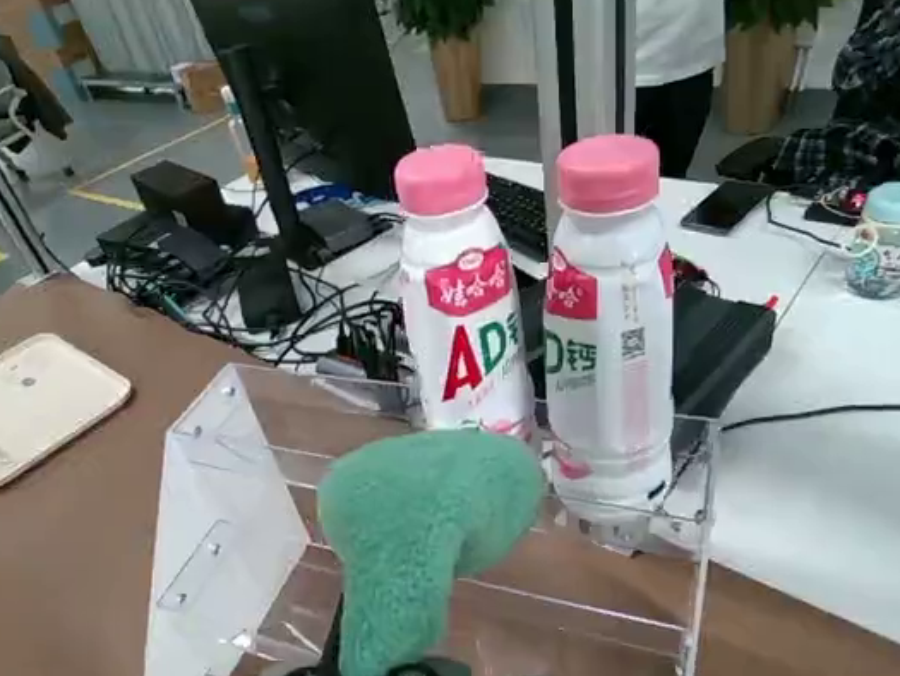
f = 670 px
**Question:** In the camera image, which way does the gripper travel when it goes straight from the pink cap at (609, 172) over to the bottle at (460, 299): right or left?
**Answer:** left

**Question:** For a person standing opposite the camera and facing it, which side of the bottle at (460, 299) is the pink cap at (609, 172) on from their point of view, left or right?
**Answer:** left

